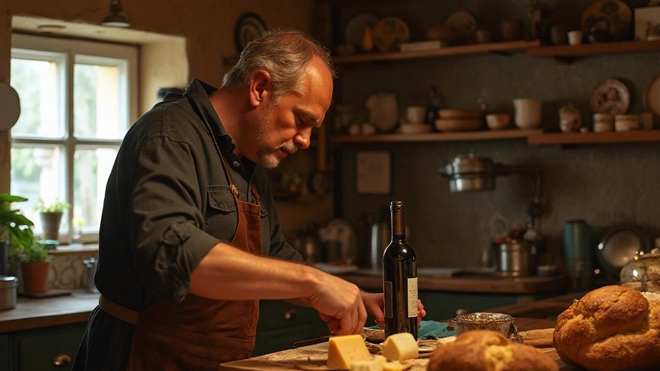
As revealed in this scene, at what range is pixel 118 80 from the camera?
14.8 ft

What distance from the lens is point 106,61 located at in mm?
4440

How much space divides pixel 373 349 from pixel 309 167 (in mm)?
3291

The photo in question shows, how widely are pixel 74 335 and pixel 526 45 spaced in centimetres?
266

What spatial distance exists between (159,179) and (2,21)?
89.7 inches

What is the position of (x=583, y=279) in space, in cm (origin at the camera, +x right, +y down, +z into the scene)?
(129, 48, 436)

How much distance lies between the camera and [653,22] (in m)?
4.28

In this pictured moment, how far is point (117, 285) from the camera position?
6.62 feet

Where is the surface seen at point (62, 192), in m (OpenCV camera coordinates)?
(-1.32, 0.03, 4.21)

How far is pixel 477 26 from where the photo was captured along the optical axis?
486 cm

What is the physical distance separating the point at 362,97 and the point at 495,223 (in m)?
1.16

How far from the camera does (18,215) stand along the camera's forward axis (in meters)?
3.58

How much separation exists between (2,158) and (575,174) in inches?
114

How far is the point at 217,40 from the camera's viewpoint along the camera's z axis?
4.62 m

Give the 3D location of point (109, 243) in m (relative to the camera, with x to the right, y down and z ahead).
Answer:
(-0.53, 0.14, 2.03)

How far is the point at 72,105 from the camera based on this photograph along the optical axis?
4.22 metres

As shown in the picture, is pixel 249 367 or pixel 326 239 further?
pixel 326 239

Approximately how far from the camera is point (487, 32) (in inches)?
181

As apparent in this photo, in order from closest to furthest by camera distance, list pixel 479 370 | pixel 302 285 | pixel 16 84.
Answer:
pixel 479 370
pixel 302 285
pixel 16 84

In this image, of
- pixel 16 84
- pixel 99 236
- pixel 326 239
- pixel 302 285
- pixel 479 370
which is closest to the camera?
pixel 479 370

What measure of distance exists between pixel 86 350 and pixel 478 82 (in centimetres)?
323

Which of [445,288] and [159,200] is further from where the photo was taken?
[445,288]

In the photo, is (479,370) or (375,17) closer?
(479,370)
